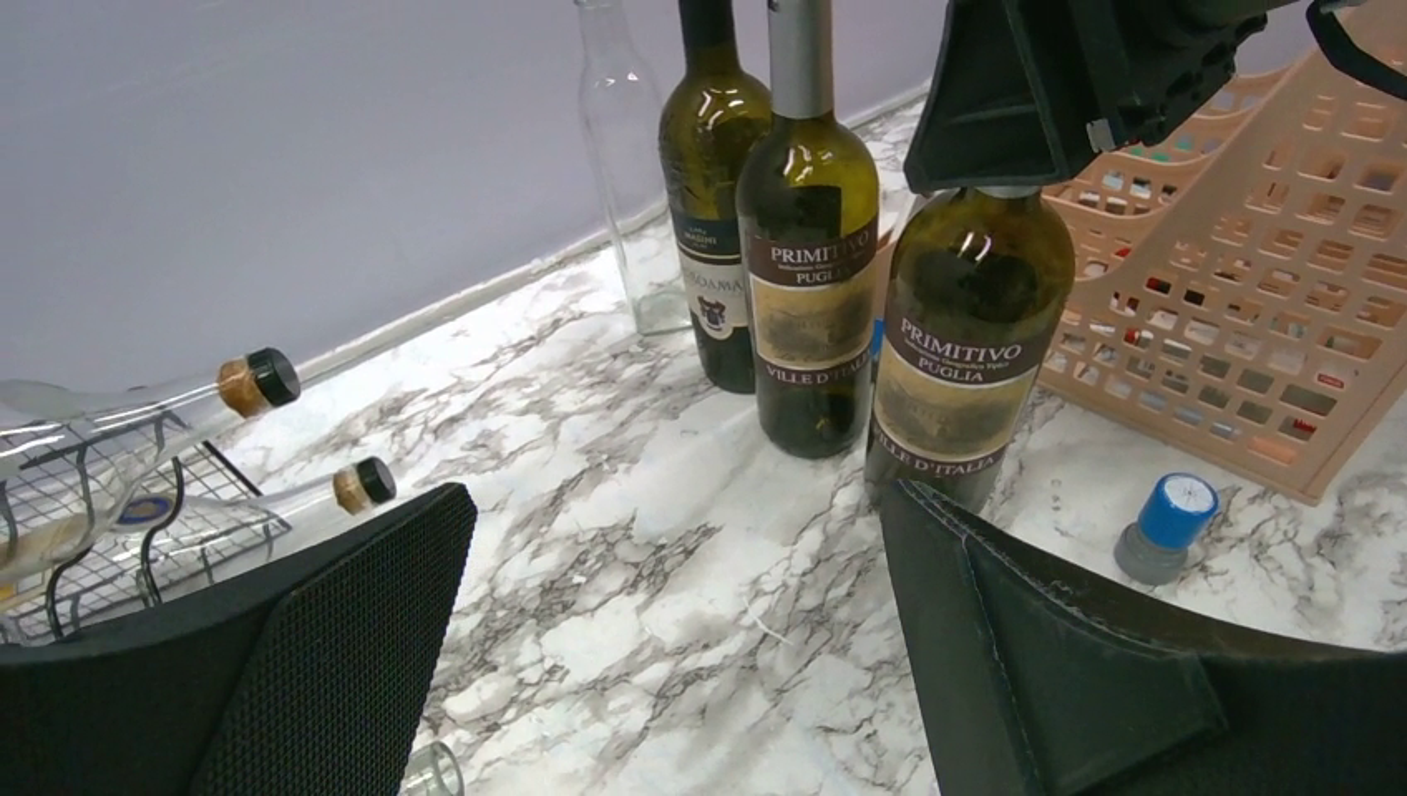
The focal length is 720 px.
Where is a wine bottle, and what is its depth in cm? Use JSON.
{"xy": [808, 183], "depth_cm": 33.8}
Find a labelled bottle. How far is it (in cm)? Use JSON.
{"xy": [984, 252], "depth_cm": 28.5}
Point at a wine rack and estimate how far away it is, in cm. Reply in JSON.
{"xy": [115, 579], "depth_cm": 40.4}
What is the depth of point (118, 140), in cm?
46.3
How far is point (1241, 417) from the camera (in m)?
0.408
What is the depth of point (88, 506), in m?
0.366
